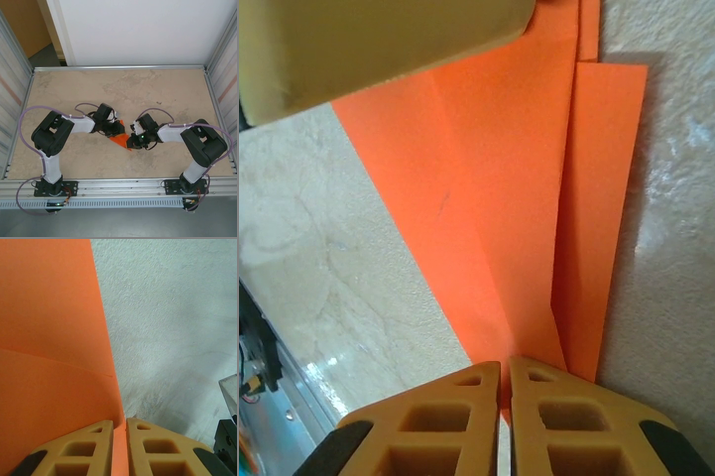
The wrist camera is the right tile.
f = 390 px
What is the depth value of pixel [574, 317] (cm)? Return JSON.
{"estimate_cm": 7.5}
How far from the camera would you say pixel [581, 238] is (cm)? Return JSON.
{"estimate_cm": 6.9}
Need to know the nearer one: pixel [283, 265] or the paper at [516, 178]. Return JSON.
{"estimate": "paper at [516, 178]"}
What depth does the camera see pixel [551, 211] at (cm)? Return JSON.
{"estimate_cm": 7.2}
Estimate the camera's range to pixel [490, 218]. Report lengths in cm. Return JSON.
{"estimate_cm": 8.4}
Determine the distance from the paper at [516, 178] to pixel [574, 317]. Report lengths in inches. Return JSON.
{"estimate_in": 1.2}
